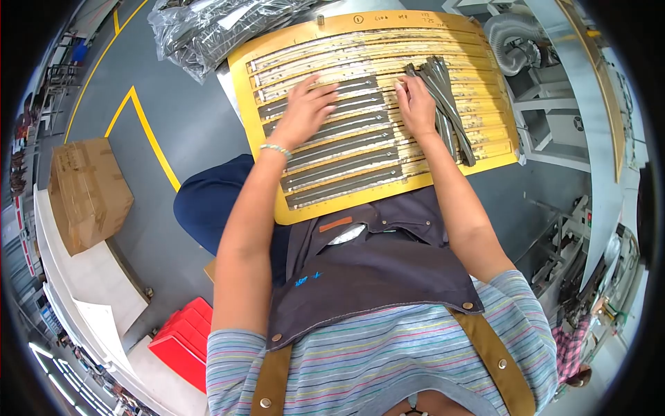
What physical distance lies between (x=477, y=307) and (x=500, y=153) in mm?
489

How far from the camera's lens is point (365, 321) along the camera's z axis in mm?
206

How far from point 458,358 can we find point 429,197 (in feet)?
1.23

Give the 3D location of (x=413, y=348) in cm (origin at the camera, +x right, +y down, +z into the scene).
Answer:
(8.6, 13.5, 17.5)

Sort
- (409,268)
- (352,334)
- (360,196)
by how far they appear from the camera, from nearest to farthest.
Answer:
1. (352,334)
2. (409,268)
3. (360,196)

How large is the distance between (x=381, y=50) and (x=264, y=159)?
1.163ft

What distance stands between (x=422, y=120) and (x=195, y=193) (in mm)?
474

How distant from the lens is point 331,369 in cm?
16.6

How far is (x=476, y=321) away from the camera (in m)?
0.16

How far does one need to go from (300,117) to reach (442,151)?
277 mm

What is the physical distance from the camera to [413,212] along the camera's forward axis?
441mm

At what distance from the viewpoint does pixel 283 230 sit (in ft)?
1.51

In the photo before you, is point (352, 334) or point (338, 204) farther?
point (338, 204)

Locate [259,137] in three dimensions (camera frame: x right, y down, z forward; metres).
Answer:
(-0.145, -0.163, 0.406)

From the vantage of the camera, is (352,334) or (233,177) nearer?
(352,334)

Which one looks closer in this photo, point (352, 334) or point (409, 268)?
point (352, 334)

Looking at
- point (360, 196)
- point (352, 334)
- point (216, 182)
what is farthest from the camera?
point (360, 196)

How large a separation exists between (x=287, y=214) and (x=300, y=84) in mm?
274

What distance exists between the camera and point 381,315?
21.0 cm

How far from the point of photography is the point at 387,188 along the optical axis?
0.45 meters

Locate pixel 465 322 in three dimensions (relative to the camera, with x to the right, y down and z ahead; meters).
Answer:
(0.143, 0.111, 0.169)

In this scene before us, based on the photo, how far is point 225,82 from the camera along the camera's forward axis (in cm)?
38.0

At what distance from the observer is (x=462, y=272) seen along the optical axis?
219mm
